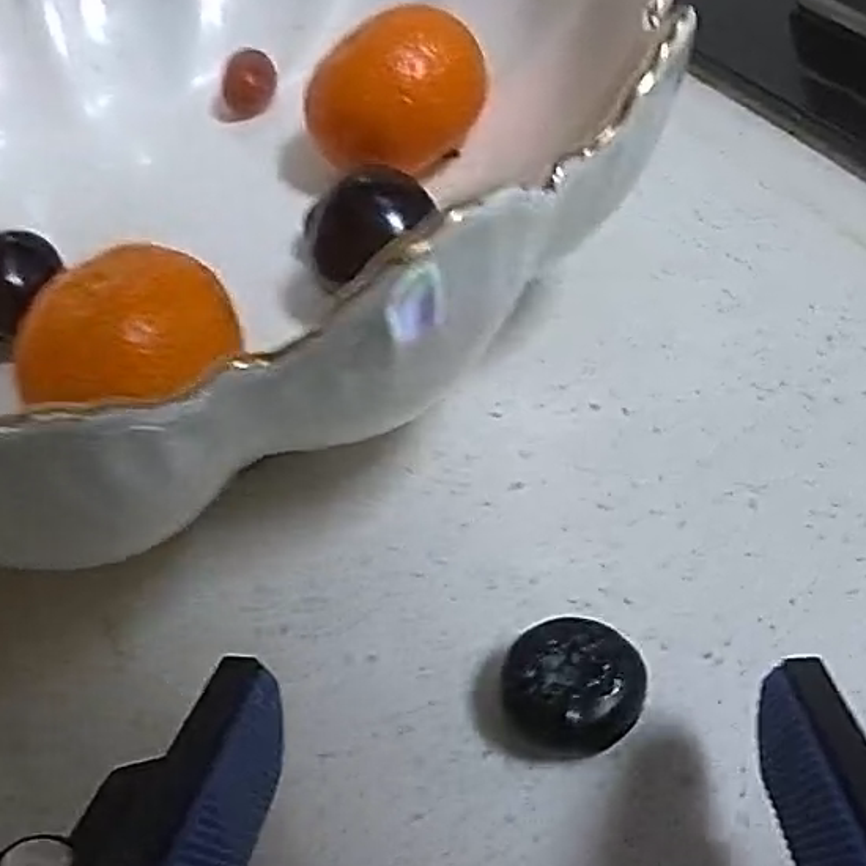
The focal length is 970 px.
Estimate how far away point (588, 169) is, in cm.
14.6
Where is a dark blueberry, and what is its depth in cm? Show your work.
Pixel: (573, 684)
Opposite edges: (498, 688), (647, 688)
Apparent span = 647 − 498 = 149 px
Actual span ≈ 2.2 cm
Distance from the camera = focal length × actual span ÷ apparent span = 970 × 2.2 ÷ 149 = 14.3 cm
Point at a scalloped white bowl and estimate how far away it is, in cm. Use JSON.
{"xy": [562, 192], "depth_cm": 14.3}
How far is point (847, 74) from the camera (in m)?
0.270
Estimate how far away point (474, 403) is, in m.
0.197
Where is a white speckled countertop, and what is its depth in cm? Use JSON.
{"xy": [688, 460], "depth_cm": 18.2}
